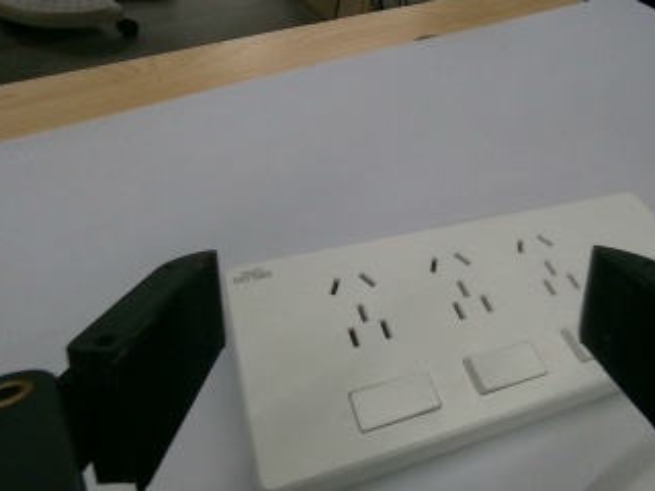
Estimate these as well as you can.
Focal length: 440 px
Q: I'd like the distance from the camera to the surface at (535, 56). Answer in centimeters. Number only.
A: 36.8
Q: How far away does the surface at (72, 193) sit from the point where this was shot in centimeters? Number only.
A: 23.5
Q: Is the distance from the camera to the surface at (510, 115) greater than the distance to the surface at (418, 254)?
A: Yes
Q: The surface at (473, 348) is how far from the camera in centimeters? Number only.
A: 16.2
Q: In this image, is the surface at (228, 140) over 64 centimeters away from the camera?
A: No
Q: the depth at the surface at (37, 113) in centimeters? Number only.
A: 30.7
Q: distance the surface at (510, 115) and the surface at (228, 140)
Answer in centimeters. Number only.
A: 19.5
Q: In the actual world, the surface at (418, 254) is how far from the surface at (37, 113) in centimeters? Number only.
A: 27.7
